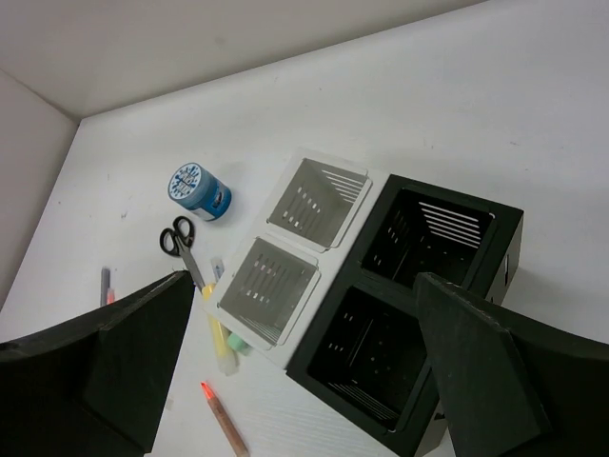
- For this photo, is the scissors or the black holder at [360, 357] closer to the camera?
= black holder
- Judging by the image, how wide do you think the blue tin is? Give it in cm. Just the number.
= 6.0
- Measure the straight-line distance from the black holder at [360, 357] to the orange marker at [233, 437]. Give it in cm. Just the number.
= 17.9
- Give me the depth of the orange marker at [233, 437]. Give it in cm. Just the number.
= 42.1
